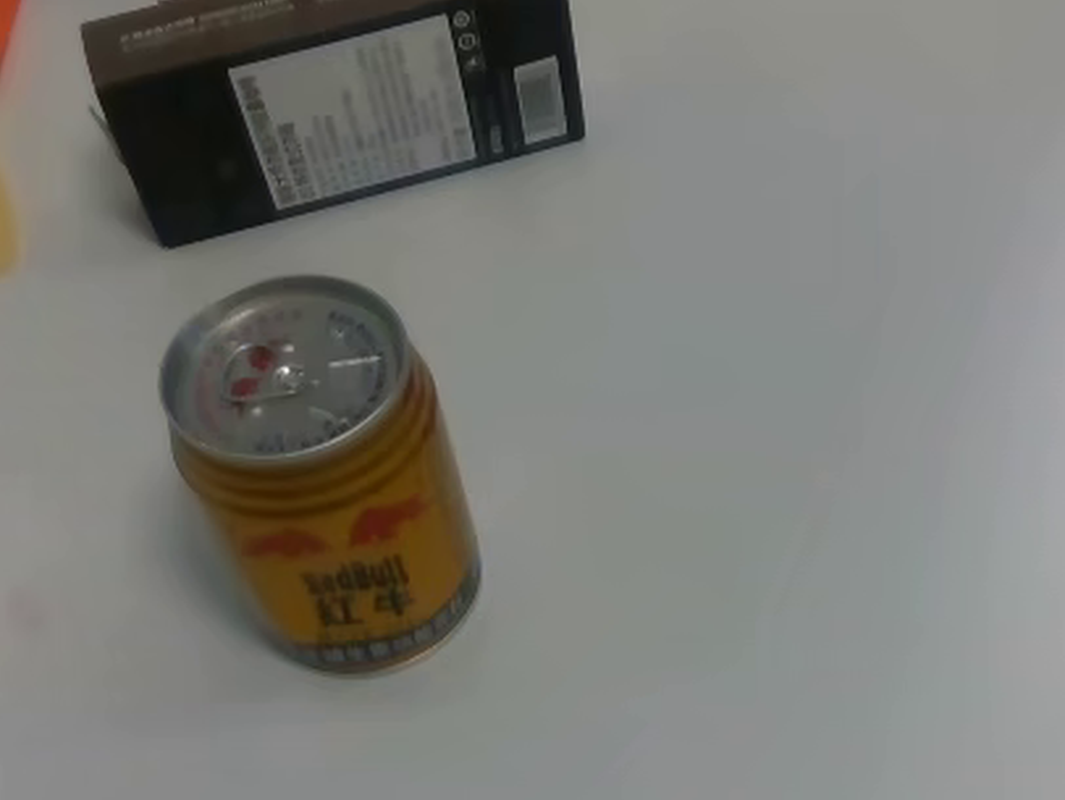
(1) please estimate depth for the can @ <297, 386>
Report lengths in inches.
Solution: 15.3 inches.
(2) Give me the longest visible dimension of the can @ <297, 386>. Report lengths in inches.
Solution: 4.2 inches.
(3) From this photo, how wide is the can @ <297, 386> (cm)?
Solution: 6.2 centimetres.
